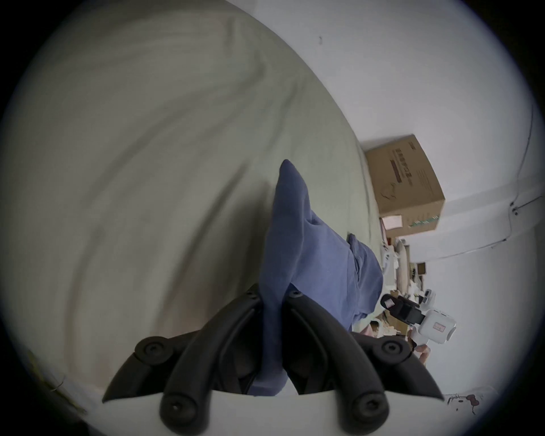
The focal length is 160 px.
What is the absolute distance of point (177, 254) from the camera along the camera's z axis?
88 millimetres

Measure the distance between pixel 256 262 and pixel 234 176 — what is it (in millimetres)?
77

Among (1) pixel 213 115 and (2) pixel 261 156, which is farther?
(2) pixel 261 156

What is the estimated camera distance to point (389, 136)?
955 millimetres

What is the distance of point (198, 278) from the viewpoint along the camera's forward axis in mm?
95

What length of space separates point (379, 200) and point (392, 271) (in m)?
0.483

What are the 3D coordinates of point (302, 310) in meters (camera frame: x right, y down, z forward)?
(0.015, 0.047, 0.074)

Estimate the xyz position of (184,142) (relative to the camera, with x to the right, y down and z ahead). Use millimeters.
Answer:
(-68, -58, 103)

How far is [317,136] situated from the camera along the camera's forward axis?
1.050 ft

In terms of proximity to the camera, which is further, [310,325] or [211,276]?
[211,276]

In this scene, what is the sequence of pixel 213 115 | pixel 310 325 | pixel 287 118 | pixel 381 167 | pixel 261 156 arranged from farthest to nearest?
pixel 381 167 > pixel 287 118 > pixel 261 156 > pixel 213 115 > pixel 310 325

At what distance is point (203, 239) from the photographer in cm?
10.4

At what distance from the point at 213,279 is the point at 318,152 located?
0.951 feet

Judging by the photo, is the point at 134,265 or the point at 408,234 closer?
the point at 134,265

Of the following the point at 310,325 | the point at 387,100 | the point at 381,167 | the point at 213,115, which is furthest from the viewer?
the point at 381,167

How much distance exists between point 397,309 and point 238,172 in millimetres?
437

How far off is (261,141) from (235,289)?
6.06 inches

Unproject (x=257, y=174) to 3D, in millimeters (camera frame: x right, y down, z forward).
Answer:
(-16, -44, 156)

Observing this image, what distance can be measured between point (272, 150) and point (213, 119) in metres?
0.080

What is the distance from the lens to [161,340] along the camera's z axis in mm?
47

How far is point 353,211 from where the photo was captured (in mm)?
392

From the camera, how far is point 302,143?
250 millimetres

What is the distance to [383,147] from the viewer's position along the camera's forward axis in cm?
104.1
